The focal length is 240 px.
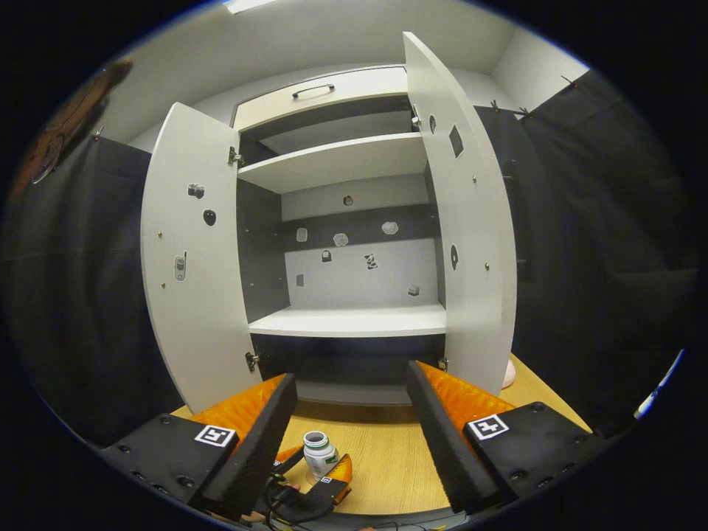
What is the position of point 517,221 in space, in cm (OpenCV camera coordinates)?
(70.6, -21.8, 82.4)

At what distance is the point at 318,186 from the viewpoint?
839mm

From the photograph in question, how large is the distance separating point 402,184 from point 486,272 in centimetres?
63.6

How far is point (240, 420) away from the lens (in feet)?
0.252

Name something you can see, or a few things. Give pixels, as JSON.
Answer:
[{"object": "bottle", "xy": [318, 453]}]

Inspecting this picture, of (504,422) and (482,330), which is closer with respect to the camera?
(504,422)

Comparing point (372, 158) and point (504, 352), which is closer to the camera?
point (504, 352)

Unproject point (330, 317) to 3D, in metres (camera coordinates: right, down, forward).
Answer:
(-0.070, 0.174, 0.675)

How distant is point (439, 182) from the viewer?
0.399 meters

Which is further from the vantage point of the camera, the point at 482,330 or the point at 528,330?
the point at 528,330

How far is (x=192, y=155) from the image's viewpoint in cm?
35.6

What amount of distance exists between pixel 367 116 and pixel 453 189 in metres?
0.447

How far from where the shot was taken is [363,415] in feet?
2.006

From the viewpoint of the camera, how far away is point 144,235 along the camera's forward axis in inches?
10.45

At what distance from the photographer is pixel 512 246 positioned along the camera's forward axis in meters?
0.182

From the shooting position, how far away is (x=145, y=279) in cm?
27.1

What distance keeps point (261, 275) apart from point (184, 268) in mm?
330

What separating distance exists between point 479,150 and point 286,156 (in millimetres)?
462
